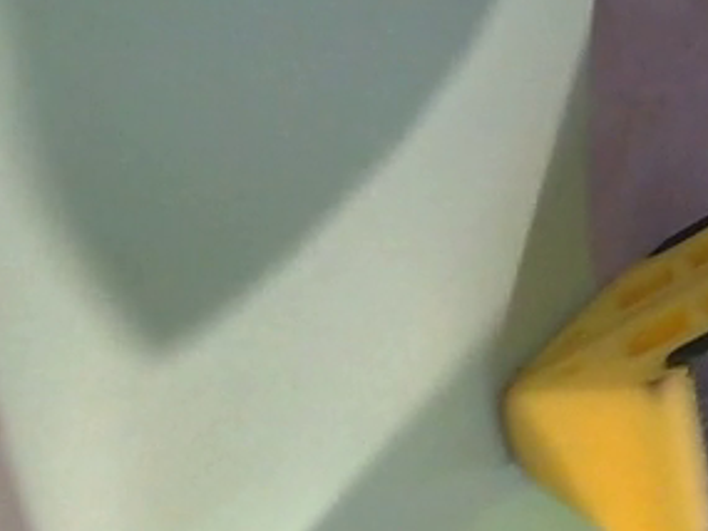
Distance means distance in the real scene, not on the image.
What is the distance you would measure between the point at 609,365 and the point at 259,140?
0.182 ft

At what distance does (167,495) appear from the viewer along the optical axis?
12.2 centimetres

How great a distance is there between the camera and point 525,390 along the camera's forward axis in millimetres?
142

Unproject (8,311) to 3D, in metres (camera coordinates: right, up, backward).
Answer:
(-0.038, -0.005, -0.114)

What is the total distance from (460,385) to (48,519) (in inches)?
2.38

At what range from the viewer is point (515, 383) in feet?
0.484

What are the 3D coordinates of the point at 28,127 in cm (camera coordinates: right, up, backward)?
(-3.6, 1.6, -11.5)

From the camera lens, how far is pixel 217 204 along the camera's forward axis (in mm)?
127

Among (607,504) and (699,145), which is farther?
(699,145)

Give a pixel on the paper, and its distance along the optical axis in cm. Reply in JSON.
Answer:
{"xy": [199, 26], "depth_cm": 12.6}

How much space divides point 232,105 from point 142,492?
49mm

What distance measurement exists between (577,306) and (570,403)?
0.104ft

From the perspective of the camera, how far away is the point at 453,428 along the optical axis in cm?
14.6

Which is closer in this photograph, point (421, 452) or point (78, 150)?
point (78, 150)

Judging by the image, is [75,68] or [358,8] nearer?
[75,68]

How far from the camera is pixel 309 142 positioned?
0.134m

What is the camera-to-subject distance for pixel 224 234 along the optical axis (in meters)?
0.127

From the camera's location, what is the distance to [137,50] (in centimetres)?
12.2
